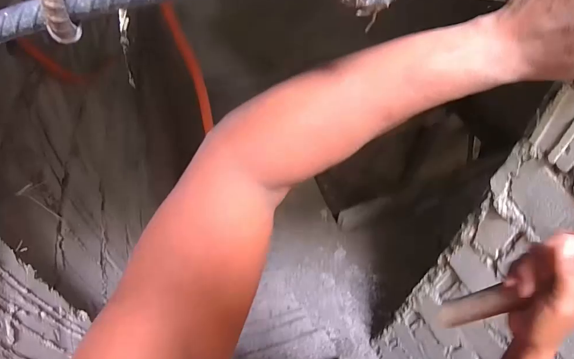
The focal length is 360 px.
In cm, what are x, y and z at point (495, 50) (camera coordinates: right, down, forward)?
(15.3, -9.5, 21.8)

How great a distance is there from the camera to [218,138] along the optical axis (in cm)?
27.1

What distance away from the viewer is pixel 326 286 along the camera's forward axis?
263.5 centimetres

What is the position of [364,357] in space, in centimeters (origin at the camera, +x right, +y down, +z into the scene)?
(50.7, 128.5, 227.4)

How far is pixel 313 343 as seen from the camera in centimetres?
178.1

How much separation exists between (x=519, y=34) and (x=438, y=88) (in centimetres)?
7.8

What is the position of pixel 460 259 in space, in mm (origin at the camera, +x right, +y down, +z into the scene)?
(617, 301, 1155)

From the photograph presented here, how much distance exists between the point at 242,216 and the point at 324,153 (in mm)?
77

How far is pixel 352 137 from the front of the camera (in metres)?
0.261

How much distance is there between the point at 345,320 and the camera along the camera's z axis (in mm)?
2464

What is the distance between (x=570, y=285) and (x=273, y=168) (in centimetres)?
25.5

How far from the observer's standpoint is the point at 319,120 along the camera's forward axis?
0.257 meters

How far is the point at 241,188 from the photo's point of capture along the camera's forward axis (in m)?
0.249

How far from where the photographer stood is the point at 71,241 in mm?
629

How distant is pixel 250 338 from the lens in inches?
72.22
